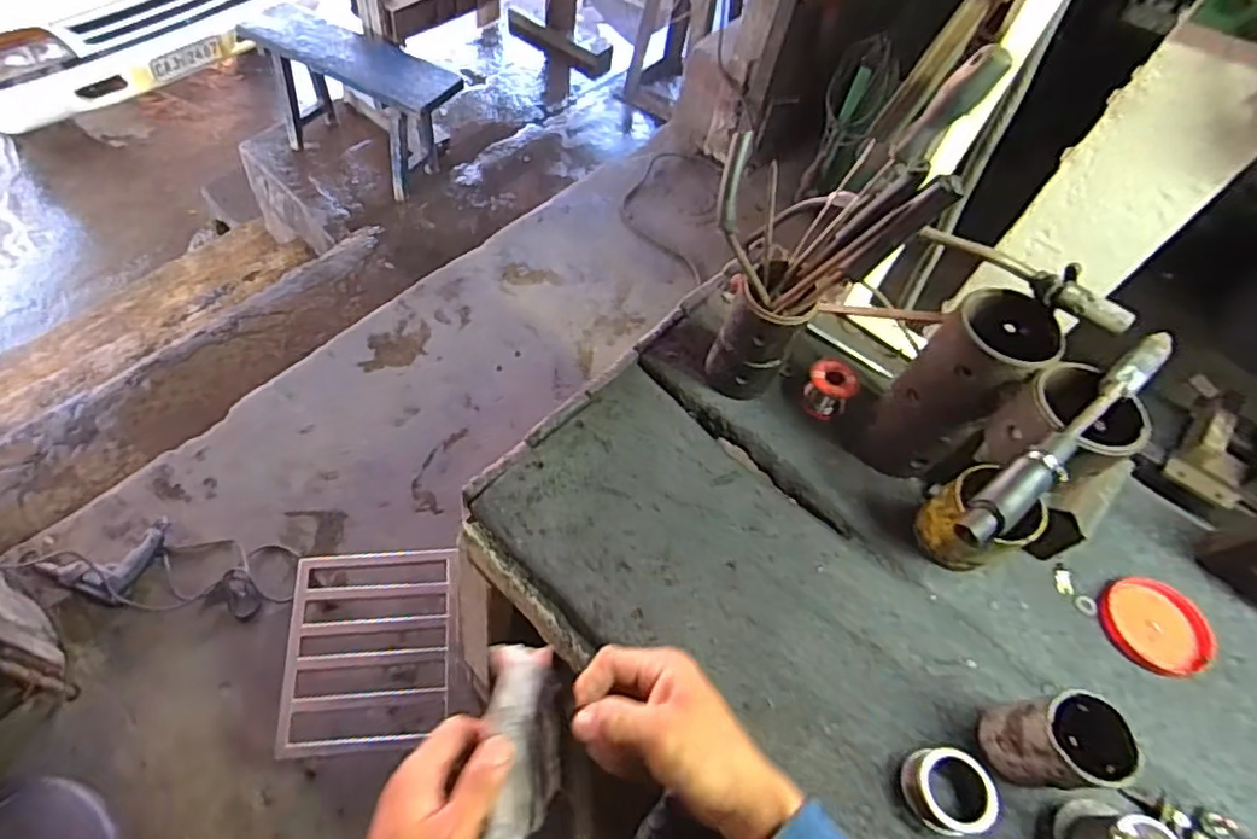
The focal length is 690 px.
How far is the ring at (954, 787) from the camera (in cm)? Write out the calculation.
Endpoints: (899, 791), (998, 791)
True size ≈ 8.4 cm
Size in pixels = 998 - 899 = 99 px
Depth = focal length · true size / size in pixels = 690 · 8.4 / 99 = 58.5 cm
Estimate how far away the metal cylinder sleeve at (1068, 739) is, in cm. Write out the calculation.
Endpoints: (975, 743), (1137, 740)
True size ≈ 13.3 cm
Size in pixels = √((1137 - 975)² + (743 - 740)²) = 162 px
Depth = focal length · true size / size in pixels = 690 · 13.3 / 162 = 56.6 cm
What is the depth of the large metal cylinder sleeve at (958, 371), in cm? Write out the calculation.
Endpoints: (858, 457), (1044, 303)
True size ≈ 24.5 cm
Size in pixels = √((1044 - 858)² + (457 - 303)²) = 241 px
Depth = focal length · true size / size in pixels = 690 · 24.5 / 241 = 70.1 cm
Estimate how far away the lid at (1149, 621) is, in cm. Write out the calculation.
Endpoints: (1102, 588), (1211, 666)
True size ≈ 13.2 cm
Size in pixels = √((1211 - 1102)² + (666 - 588)²) = 134 px
Depth = focal length · true size / size in pixels = 690 · 13.2 / 134 = 68.0 cm
